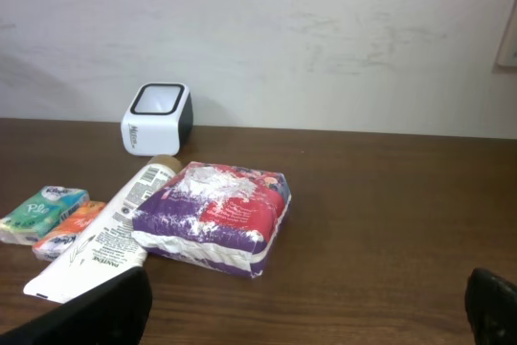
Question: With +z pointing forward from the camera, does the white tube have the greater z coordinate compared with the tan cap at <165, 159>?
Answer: no

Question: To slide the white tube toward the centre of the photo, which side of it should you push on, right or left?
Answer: left

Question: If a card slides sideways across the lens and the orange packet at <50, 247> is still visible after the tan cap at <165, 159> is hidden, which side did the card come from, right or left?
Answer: right

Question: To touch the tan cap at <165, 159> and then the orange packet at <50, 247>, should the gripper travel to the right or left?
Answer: left

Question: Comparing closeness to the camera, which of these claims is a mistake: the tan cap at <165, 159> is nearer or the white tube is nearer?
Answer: the tan cap is nearer

